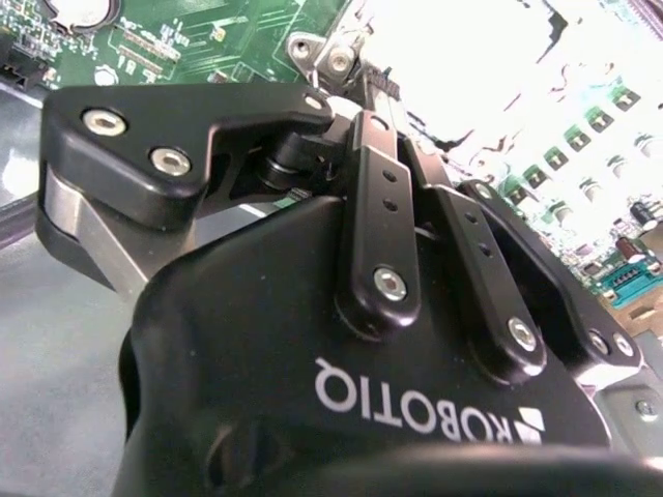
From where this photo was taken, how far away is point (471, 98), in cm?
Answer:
15.1
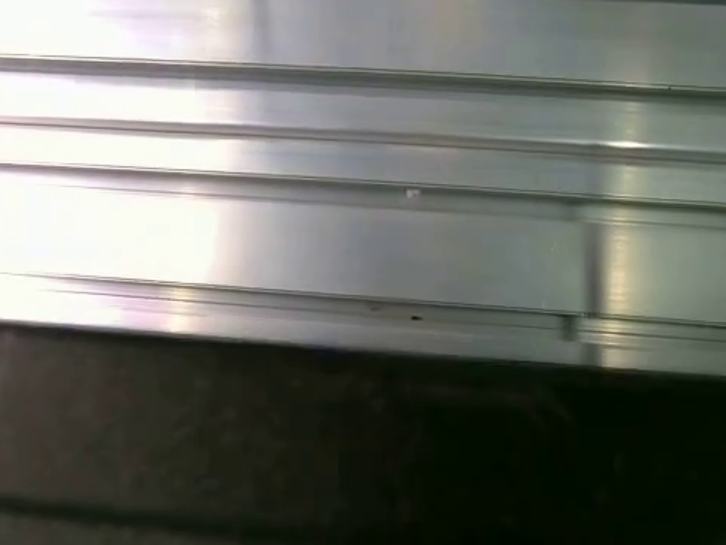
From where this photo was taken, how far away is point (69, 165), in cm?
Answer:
21.2
